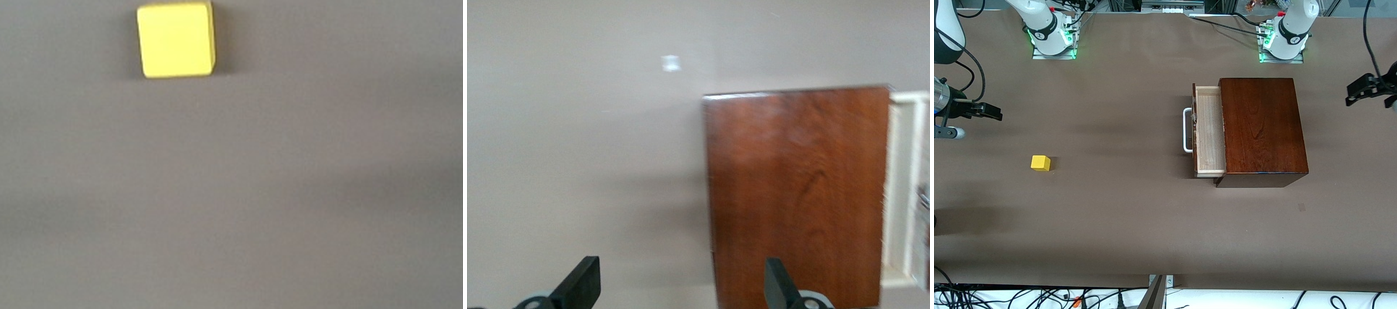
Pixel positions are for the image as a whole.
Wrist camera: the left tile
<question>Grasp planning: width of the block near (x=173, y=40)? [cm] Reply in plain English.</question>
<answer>5.4 centimeters wide.</answer>
